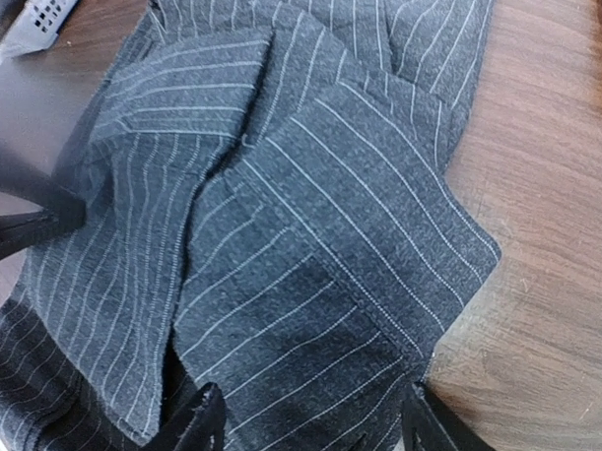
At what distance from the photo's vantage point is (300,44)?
127mm

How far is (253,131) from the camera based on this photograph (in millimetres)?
128

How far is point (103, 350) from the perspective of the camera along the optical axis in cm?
14.1

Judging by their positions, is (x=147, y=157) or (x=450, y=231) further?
(x=147, y=157)

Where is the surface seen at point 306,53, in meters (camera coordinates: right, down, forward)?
(0.002, -0.071, 0.126)

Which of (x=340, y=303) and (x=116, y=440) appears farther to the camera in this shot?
(x=116, y=440)

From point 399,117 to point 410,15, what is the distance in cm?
7.0

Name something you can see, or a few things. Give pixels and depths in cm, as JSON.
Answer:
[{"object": "folded-in sleeve", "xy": [323, 286], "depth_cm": 10.7}]

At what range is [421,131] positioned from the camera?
12.4 cm

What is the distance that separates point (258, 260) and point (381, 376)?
2.26 inches

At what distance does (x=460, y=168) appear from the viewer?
13.0 cm

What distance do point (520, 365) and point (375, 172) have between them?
0.321 ft

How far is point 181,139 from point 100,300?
0.092 meters

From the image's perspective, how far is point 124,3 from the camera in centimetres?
24.1

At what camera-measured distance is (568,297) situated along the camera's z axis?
0.345 feet

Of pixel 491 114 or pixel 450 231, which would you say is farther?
pixel 491 114

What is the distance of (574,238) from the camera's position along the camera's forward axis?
4.28 inches

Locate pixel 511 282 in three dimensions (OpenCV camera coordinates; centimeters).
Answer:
(8.5, 2.3, 11.5)
